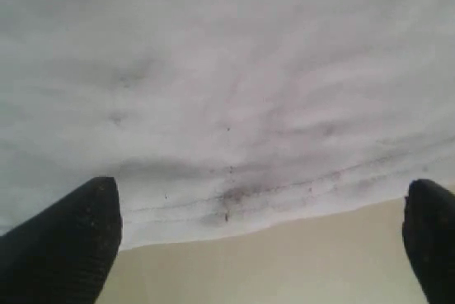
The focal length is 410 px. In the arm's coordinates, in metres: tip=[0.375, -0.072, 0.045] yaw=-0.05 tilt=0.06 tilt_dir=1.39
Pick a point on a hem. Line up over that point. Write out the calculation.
Hem: pixel (248, 201)
Spot straight below the gripper: (258, 125)
Error right in the image ≈ -0.003 m
Error up in the image ≈ -0.036 m
Image right, in the arm's axes = (cos(yaw), sin(yaw)) = (cos(-0.05), sin(-0.05)) = (0.999, -0.050)
Image up, in the arm's axes = (-sin(yaw), cos(yaw)) = (0.050, 0.999)
Move = error right × image right + error up × image up = -0.003 × (0.999, -0.050) + (-0.036) × (0.050, 0.999) = (-0.005, -0.036) m
Target = tip + move = (0.375, -0.072) + (-0.005, -0.036) = (0.370, -0.108) m
Length of the move = √((-0.005)² + (-0.036)²) = 0.036 m
Lined up to begin with (within 0.02 m)? 0.036 ≥ 0.02, so no
